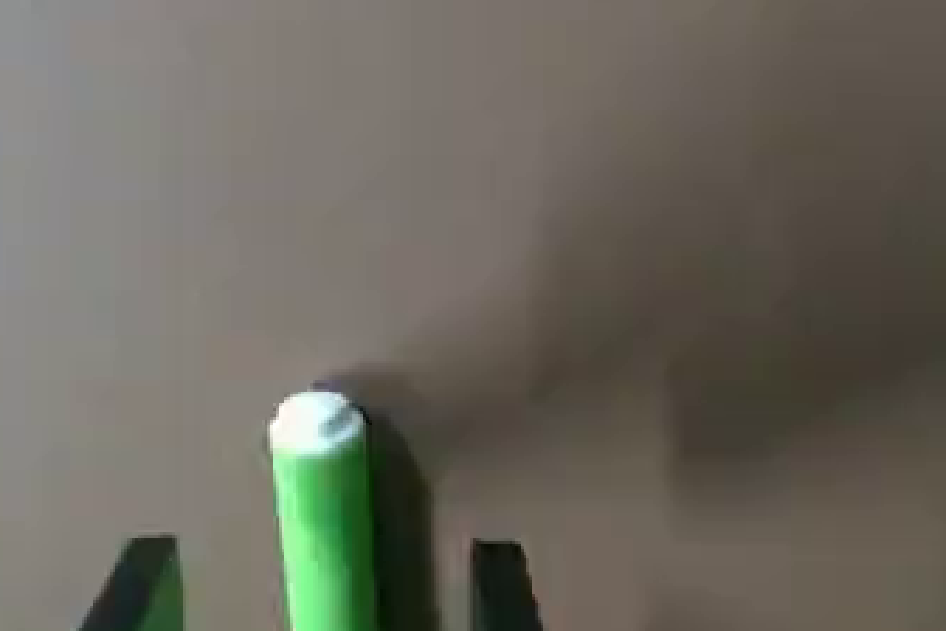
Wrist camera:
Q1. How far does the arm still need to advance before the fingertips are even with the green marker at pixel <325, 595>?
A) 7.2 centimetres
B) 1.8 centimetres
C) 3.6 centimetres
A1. B

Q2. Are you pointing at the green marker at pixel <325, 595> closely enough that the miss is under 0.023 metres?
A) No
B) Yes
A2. B

